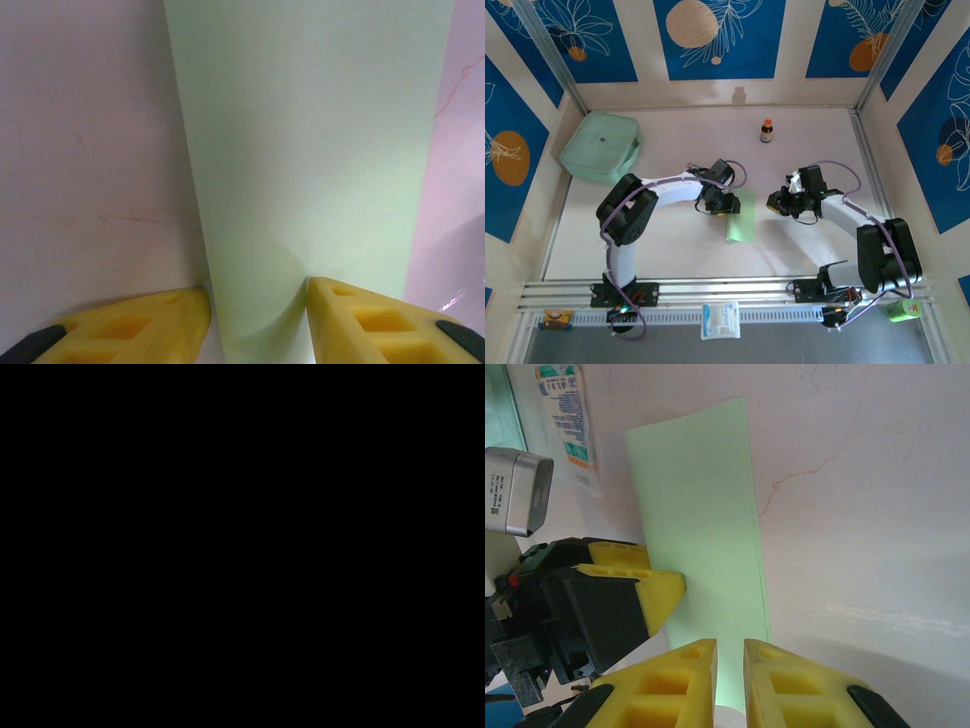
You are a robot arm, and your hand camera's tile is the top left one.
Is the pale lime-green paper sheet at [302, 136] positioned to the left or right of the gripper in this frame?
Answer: Hmm, right.
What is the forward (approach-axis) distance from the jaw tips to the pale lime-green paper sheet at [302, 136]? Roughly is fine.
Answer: 1 cm.
